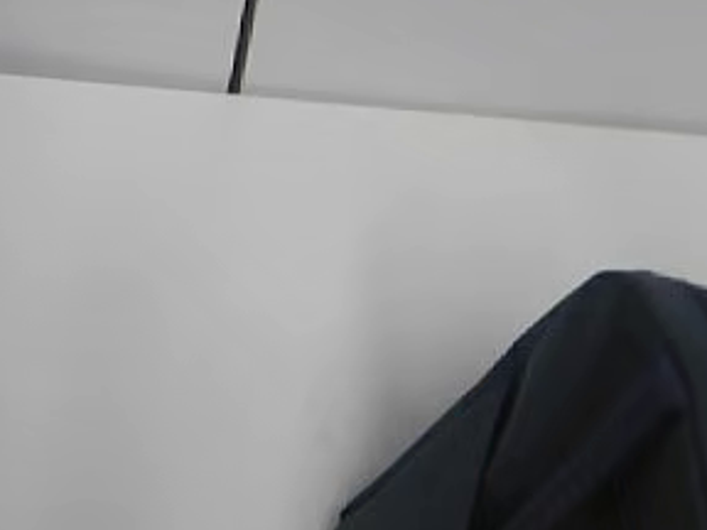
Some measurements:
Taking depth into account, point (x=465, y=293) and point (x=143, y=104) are 0.145 m apart.
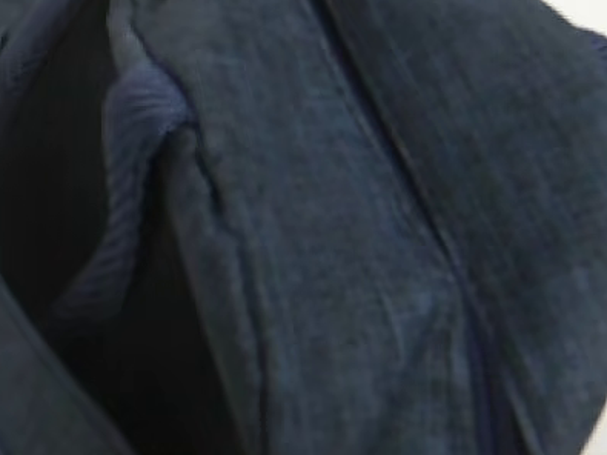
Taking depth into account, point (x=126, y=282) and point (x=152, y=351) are 0.013 m apart.
